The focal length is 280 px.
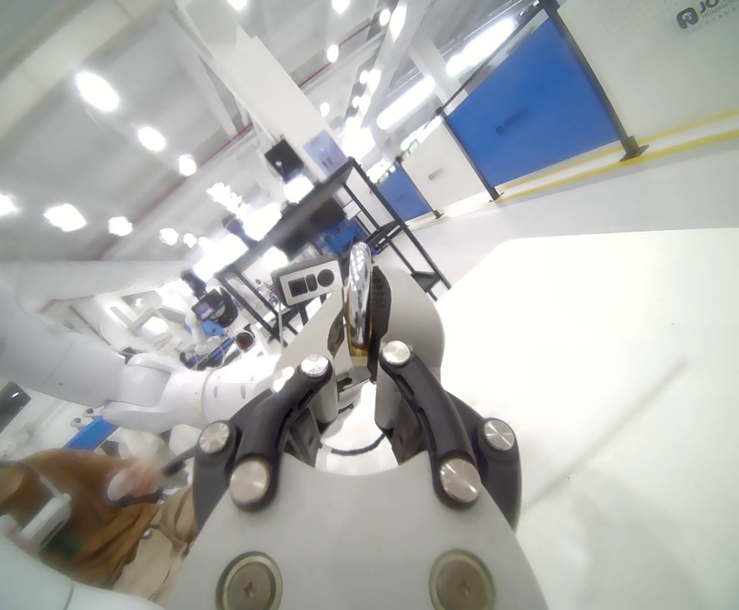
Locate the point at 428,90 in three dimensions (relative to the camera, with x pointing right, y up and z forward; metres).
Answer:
(1.191, 3.949, 5.278)

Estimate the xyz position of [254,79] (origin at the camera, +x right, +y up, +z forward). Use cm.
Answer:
(-146.2, 277.4, 346.2)

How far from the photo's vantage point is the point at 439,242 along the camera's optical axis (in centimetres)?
322.2

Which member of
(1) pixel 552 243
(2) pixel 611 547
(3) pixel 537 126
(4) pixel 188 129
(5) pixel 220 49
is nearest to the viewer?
(2) pixel 611 547

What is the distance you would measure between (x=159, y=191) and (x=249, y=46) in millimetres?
3168

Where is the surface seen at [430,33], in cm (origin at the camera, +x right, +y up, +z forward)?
(115.4, 474.2, 480.4)

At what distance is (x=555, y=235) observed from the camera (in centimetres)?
165.4

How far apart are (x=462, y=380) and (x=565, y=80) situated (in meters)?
2.311

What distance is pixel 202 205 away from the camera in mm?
5548

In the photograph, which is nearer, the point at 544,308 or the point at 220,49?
the point at 544,308

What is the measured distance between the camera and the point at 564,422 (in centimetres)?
26.3

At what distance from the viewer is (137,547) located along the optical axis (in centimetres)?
67.6

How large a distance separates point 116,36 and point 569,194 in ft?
14.625

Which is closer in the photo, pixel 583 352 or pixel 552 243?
pixel 583 352

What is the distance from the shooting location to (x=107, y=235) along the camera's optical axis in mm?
4836

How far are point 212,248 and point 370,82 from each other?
4.738 metres

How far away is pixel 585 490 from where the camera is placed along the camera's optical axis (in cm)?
20.9

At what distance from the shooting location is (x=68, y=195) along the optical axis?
361.1 cm

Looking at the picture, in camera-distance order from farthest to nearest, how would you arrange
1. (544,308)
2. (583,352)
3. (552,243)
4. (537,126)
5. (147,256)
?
1. (147,256)
2. (537,126)
3. (552,243)
4. (544,308)
5. (583,352)

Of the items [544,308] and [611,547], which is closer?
[611,547]

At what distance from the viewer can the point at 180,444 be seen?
46.00 inches

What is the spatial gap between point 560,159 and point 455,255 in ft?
3.642

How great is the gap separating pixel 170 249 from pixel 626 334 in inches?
285.84
